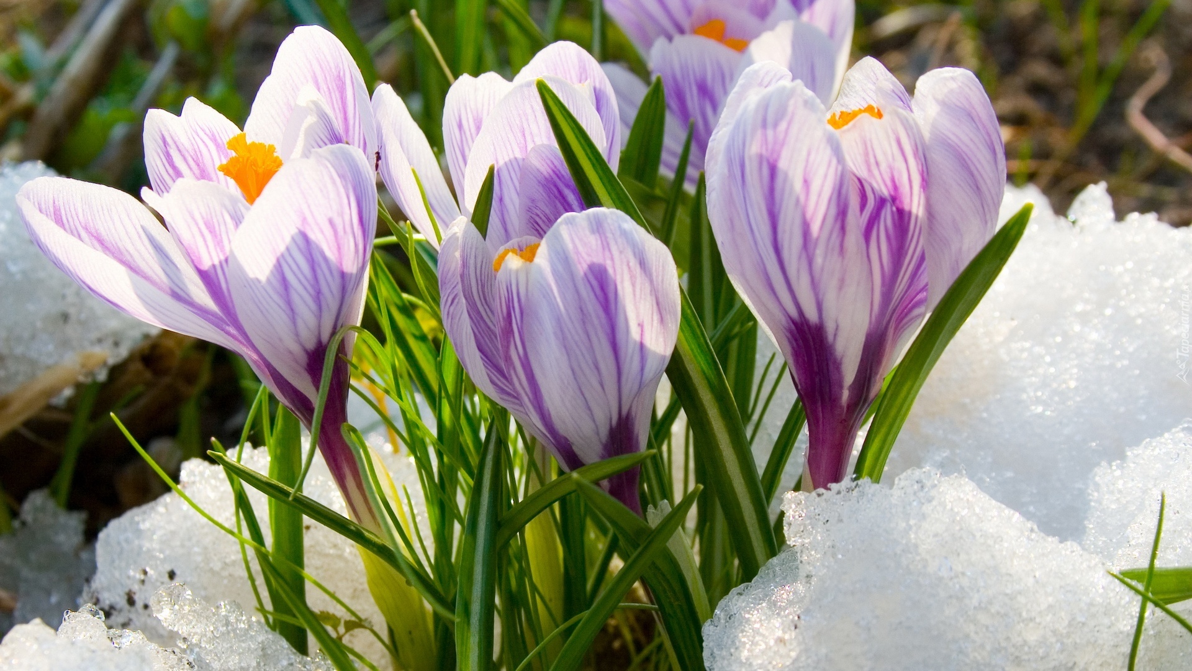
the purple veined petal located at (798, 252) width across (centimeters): 1.7
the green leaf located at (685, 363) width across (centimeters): 0.7
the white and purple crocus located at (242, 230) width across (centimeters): 4.1
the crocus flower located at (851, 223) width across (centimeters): 3.4
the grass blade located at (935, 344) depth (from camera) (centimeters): 20.1
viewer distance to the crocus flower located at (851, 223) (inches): 7.2
